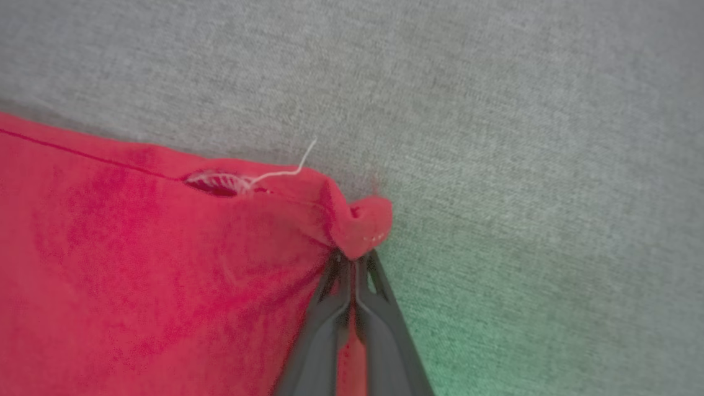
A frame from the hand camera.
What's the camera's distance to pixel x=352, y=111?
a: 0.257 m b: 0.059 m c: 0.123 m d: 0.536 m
c
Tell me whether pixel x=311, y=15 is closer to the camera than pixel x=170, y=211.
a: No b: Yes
a
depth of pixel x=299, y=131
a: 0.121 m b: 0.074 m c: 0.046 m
a
